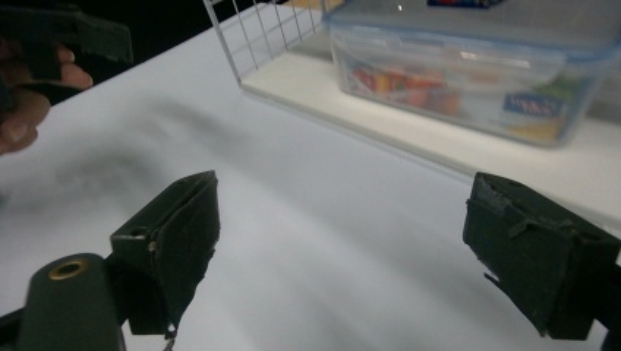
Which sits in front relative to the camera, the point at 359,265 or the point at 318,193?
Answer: point at 359,265
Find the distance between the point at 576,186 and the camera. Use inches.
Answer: 7.1
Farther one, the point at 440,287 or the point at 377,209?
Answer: point at 377,209
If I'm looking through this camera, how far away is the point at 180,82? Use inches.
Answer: 16.6
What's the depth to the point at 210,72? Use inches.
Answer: 16.8
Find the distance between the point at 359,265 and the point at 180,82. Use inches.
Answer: 14.0
